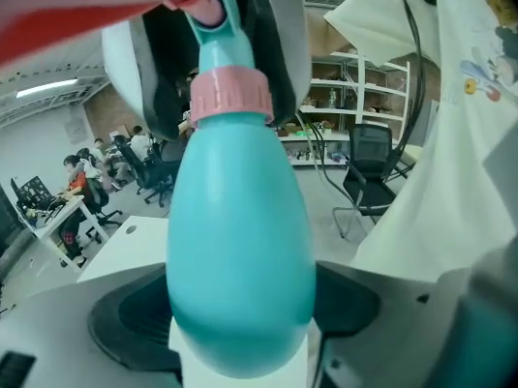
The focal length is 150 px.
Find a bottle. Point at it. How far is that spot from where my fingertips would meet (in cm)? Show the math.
Where the fingertips would meet: at (250, 259), depth ≈ 11.0 cm
Bottle: at (239, 269), depth ≈ 5.7 cm
Ahead = object depth - fingertip depth = 5.7 - 11.0 = -5.3 cm
Right of the fingertips ≈ -0.8 cm
Down from the fingertips ≈ -2.1 cm
Total distance = √(ahead² + right² + down²) = √((-5.3)² + (-0.8)² + (-2.1)²) = 5.8 cm
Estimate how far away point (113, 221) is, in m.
2.03
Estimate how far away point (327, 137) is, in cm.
218.1
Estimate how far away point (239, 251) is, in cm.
5.8
